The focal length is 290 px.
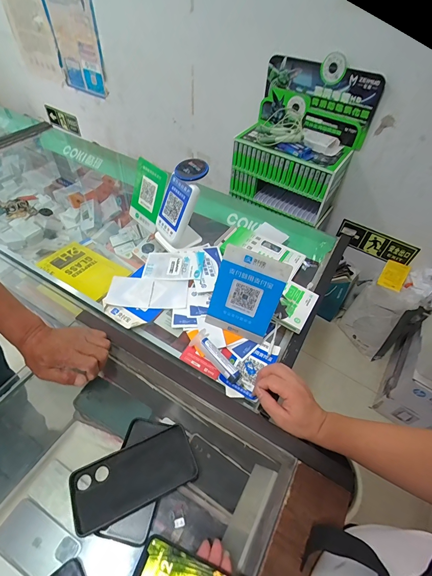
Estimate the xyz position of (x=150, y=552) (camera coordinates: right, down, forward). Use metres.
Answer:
(-0.076, 0.308, 0.338)

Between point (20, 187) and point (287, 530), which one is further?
point (20, 187)

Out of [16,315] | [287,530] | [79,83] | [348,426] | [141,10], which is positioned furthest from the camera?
[79,83]

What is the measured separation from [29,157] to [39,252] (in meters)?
0.59

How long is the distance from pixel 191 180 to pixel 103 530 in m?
0.61

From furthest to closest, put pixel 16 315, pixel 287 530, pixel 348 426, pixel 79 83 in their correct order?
pixel 79 83, pixel 16 315, pixel 348 426, pixel 287 530

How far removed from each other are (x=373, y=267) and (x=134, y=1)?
1.66 m

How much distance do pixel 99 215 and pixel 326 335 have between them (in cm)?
131.1

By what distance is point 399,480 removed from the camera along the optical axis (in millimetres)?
389

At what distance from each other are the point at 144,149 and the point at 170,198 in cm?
132.5

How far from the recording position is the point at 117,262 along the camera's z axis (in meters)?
0.91

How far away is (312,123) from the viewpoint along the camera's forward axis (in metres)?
1.18

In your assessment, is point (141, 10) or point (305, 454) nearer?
point (305, 454)

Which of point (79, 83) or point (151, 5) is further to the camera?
point (79, 83)

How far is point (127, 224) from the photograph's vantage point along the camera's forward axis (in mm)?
1106

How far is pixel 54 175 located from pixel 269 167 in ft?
2.98

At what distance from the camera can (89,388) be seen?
653 millimetres

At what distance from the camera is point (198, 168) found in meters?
0.62

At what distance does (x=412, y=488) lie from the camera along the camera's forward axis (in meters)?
0.38

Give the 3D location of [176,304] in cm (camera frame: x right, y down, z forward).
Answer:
(-8.3, 3.5, 61.5)

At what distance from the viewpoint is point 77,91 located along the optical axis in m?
1.80

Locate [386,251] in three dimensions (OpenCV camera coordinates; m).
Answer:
(0.836, -0.179, 1.427)

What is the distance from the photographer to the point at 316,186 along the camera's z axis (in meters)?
1.16
